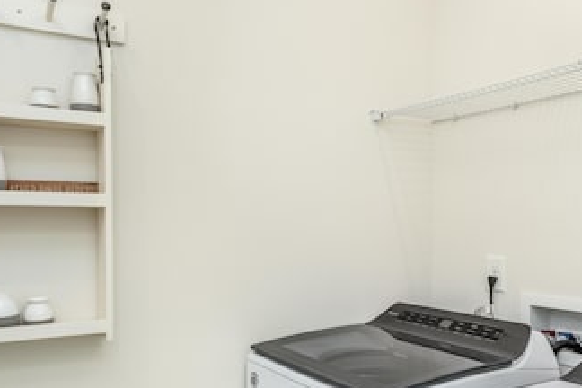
Between the washer control panel at <455, 331> and the white shelf board at <18, 333>, which is further from where the shot was taken?
The washer control panel
Camera distance of the white wooden shelf unit at <15, 223>, in metres?
Approx. 1.56 metres
how far away is the washer lid at <369, 361> from the camera in this shot
Measure in metres.
Approx. 1.67 metres
